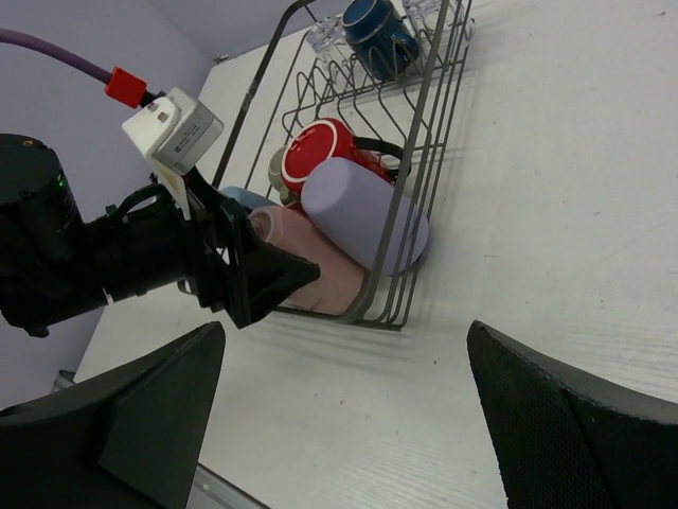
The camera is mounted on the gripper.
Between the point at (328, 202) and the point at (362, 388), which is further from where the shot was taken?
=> the point at (362, 388)
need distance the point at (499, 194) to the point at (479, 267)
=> 7.3cm
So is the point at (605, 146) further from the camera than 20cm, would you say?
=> yep
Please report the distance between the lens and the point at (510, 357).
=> 11.2cm
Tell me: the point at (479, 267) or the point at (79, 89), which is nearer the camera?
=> the point at (479, 267)
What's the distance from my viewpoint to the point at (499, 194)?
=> 38.3cm
